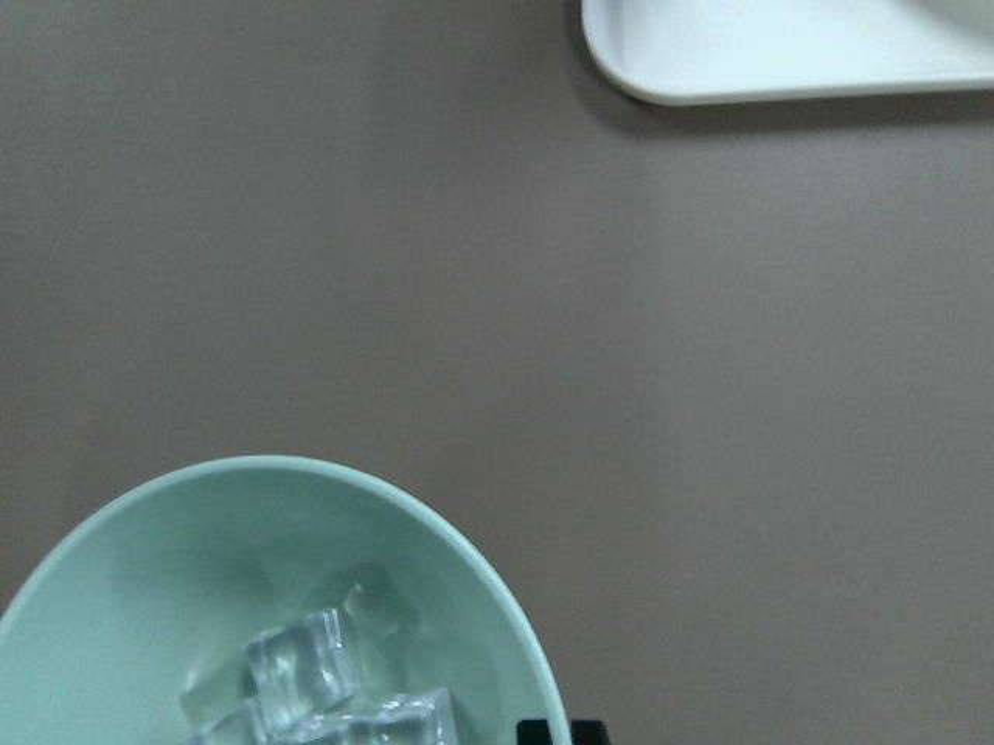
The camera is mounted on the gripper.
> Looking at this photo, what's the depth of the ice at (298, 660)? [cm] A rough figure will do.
Seen from the camera, the ice at (298, 660) lies at a depth of 19 cm.
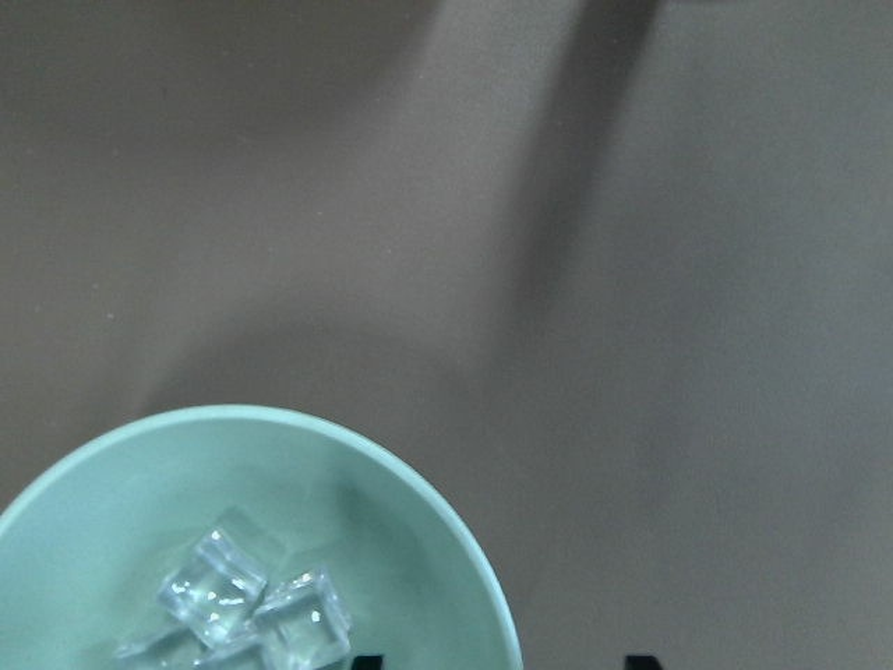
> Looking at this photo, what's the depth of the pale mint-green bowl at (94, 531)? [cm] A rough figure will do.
Seen from the camera, the pale mint-green bowl at (94, 531) lies at a depth of 18 cm.
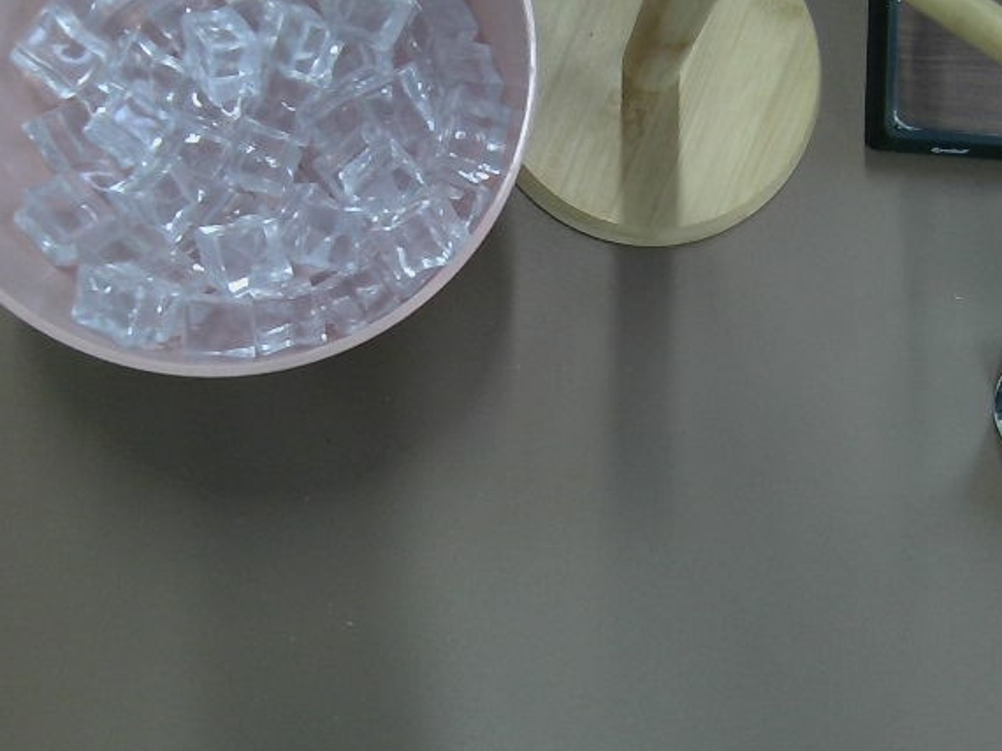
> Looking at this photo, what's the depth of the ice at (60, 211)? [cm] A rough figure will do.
Seen from the camera, the ice at (60, 211) lies at a depth of 28 cm.
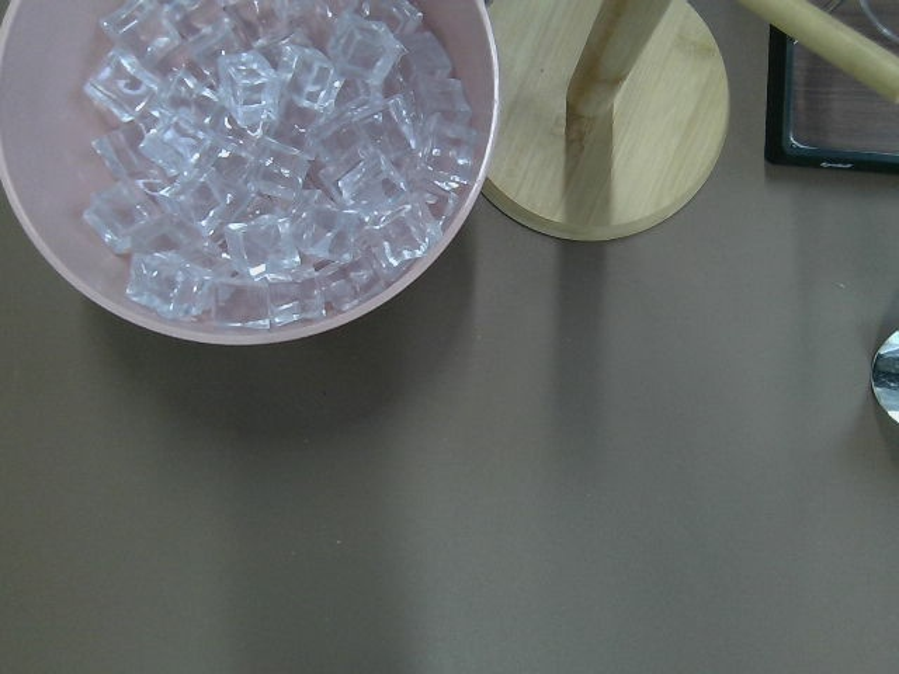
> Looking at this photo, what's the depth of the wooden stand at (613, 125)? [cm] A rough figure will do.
Seen from the camera, the wooden stand at (613, 125) lies at a depth of 35 cm.
